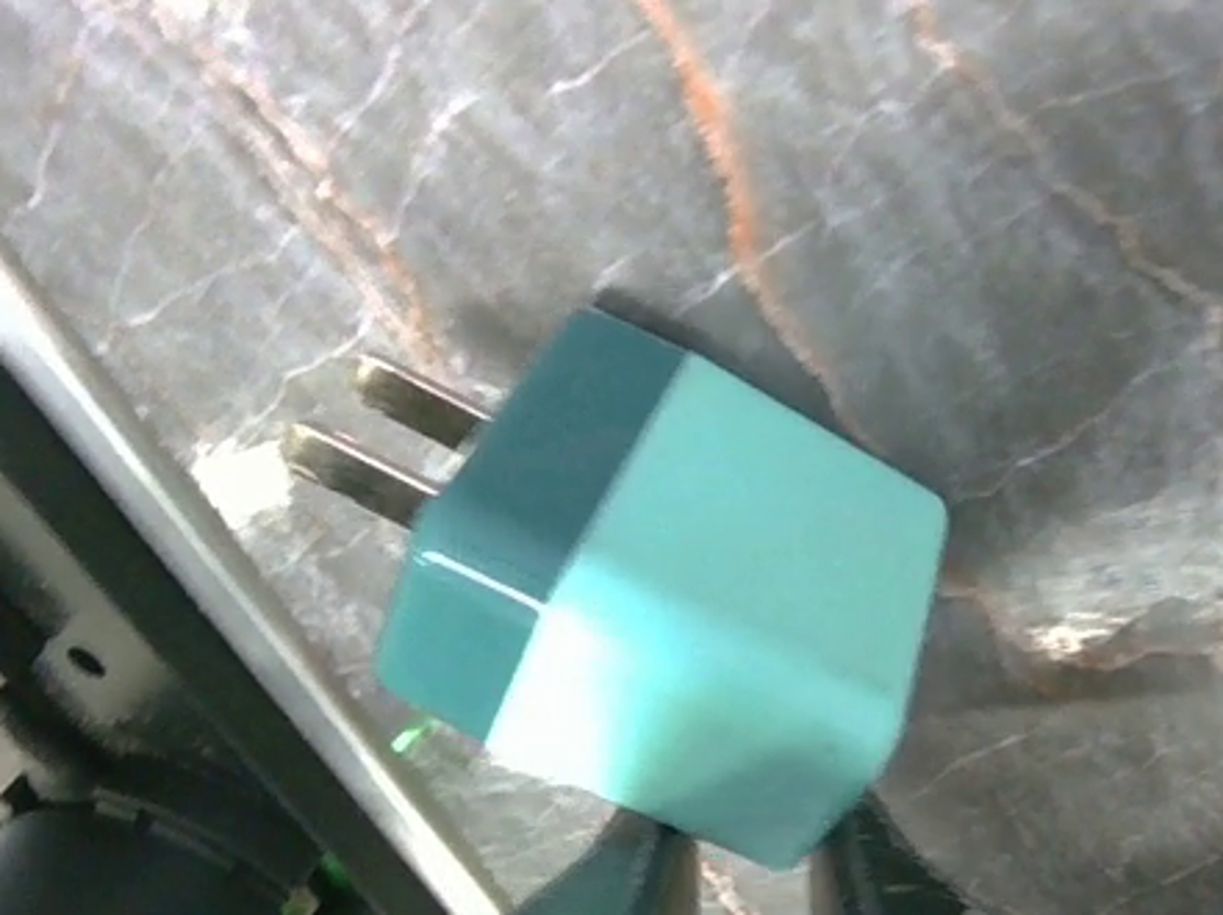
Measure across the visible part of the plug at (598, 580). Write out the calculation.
Real size ≈ 4.5 cm
Opposite edges: (495, 757), (722, 370)
Size in pixels = √((722 - 495)² + (757 - 370)²) = 449 px
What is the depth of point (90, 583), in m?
0.17
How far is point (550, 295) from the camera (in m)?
0.13
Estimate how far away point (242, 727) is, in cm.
18.5
